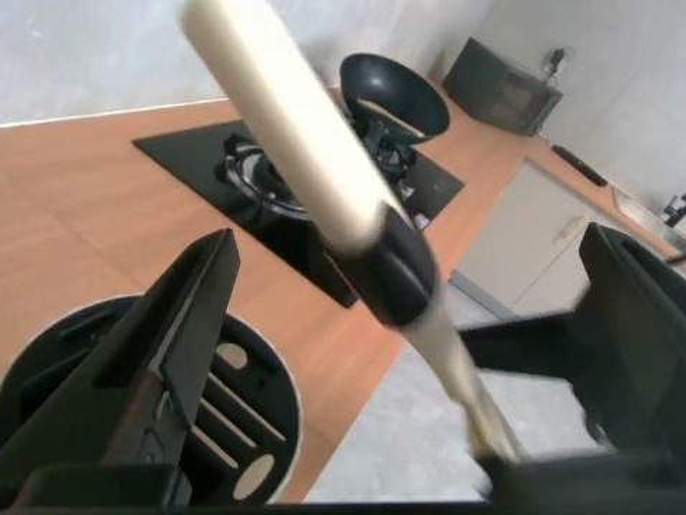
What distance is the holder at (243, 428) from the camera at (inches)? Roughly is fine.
About 9 inches.
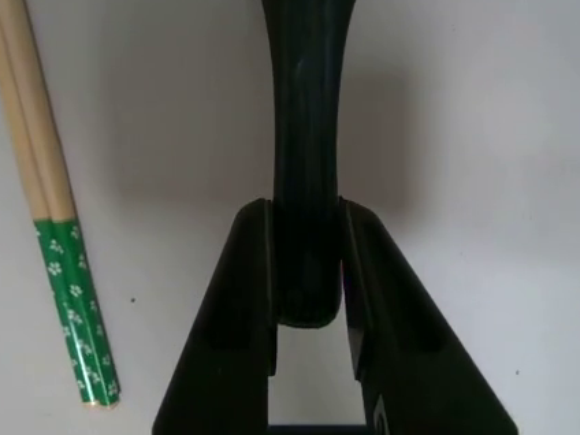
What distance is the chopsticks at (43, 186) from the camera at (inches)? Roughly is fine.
About 6 inches.
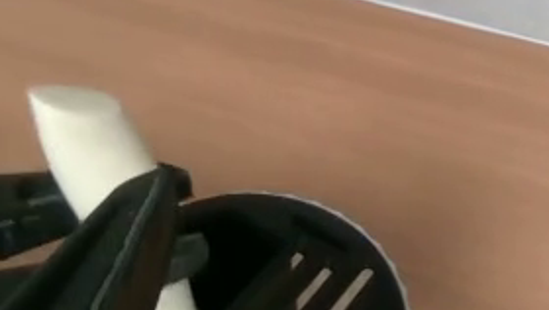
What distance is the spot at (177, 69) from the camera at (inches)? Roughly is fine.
About 29 inches.
